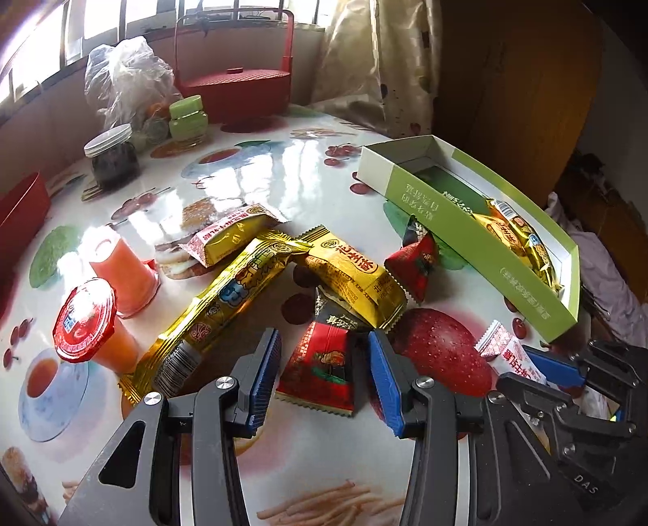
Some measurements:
The long gold bar at pixel <219, 308> is less than 10 in from camera, true? (yes/no) Answer: Yes.
Tell me the distance from the viewpoint to the gold peanut-crisp packet at pixel <356, 275>. Report lengths in inches. Just the number. Answer: 5.4
Is the surface at <521, 190> farther from the camera than the red wrapper at pixel <324, 373>? (yes/no) Answer: Yes.
How far is the surface at <341, 64> located from the gold peanut-crisp packet at pixel <356, 275>? Report lengths in inches. Just the number. Answer: 29.5
